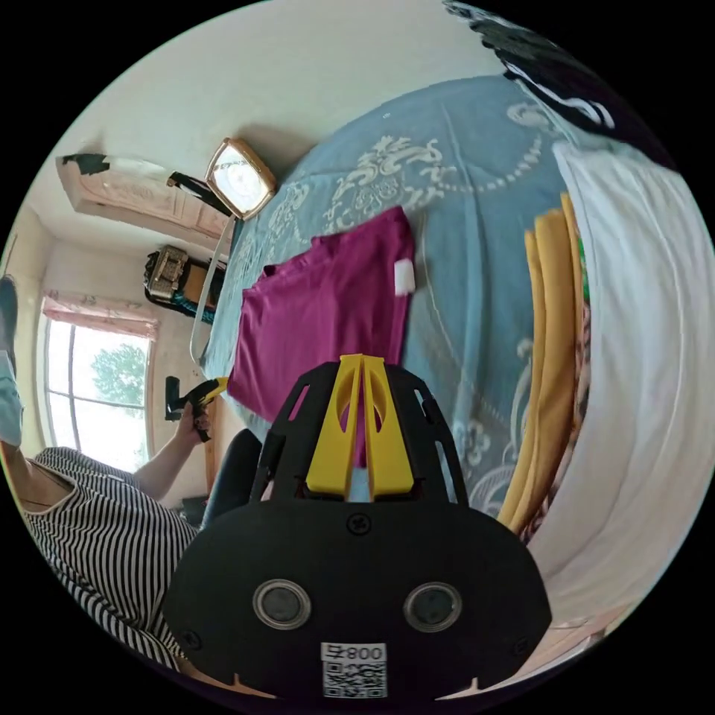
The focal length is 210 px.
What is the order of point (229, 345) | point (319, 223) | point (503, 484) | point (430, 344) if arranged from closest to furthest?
point (503, 484) < point (430, 344) < point (319, 223) < point (229, 345)

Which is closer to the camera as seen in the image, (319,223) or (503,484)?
(503,484)

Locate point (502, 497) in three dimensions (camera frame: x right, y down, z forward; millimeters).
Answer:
(168, 158, 185)

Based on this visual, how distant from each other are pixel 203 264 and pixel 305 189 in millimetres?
3045

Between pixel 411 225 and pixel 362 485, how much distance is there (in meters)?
0.453

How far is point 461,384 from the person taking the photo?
24.5cm

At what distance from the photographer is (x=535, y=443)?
0.149 meters

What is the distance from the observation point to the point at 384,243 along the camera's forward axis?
0.339 metres

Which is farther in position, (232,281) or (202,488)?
(202,488)

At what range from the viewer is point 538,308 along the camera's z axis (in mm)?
168

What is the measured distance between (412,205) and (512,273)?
24.2 cm

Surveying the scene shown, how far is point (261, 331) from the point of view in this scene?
64.9 centimetres

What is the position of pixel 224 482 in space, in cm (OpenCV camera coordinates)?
(-48.1, 41.6, 57.2)

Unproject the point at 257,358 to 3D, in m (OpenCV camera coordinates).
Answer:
(-0.341, -0.018, 0.637)

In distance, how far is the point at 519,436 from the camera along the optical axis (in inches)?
7.52

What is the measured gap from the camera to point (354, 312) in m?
0.363

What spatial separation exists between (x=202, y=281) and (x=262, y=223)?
2504 mm

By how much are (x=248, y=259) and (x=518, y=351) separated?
4.046 ft

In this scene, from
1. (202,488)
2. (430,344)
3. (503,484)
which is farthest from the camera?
(202,488)

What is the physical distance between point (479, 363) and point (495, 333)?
42 mm

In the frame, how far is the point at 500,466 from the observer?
197 mm

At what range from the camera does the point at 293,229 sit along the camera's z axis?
644 millimetres

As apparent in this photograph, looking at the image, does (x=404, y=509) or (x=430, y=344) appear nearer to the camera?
(x=404, y=509)
